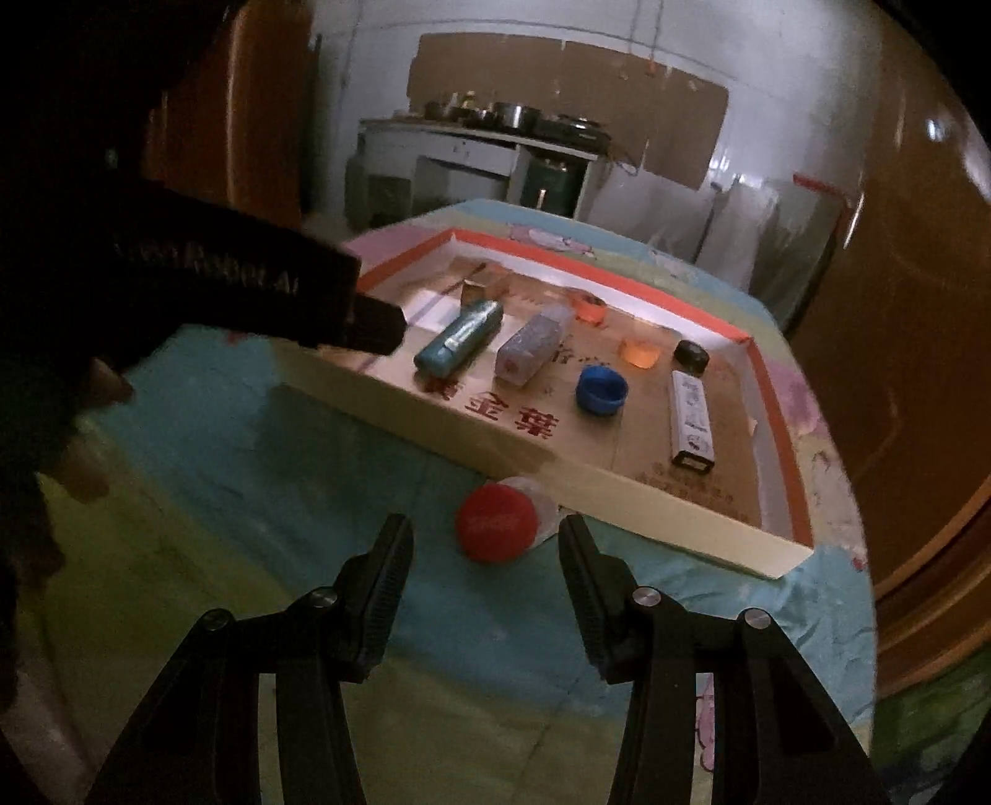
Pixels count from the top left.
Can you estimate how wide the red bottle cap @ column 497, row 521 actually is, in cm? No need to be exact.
3 centimetres.
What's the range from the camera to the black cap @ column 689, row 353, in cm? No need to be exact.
27 centimetres.
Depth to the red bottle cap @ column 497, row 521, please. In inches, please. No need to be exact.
5 inches.
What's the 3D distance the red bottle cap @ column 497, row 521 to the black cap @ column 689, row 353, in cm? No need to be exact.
23 centimetres.
